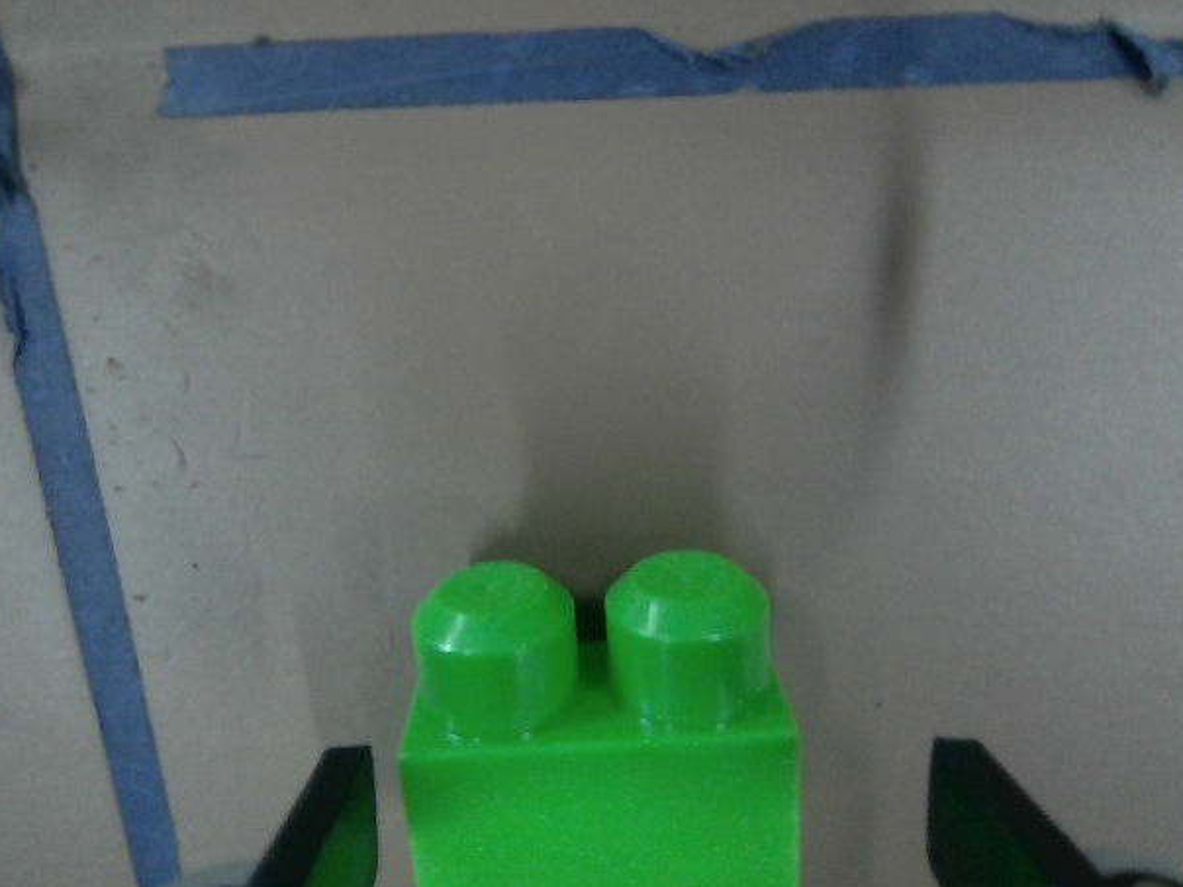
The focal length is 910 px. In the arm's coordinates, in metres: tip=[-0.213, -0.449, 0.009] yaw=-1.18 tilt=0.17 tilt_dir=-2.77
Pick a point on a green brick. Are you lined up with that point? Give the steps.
Green brick: pixel (600, 790)
Spot straight below the gripper: (649, 770)
Error right in the picture ~ -0.009 m
Error up in the picture ~ 0.007 m, after correcting for the viewing angle (in raw pixels, the point is below the landing spot)
Picture right, in the arm's axes = (cos(yaw), sin(yaw)) = (cos(-1.18), sin(-1.18)) = (0.381, -0.925)
Picture up, in the arm's axes = (-sin(yaw), cos(yaw)) = (0.925, 0.381)
Move = error right * picture right + error up * picture up = -0.009 * (0.381, -0.925) + 0.007 * (0.925, 0.381) = (0.003, 0.011) m
Goal = tip + move = (-0.213, -0.449) + (0.003, 0.011) = (-0.210, -0.438) m
Length of the move = sqrt(0.003**2 + 0.011**2) = 0.011 m
Lined up (within 0.02 m)? 0.011 < 0.02, so yes
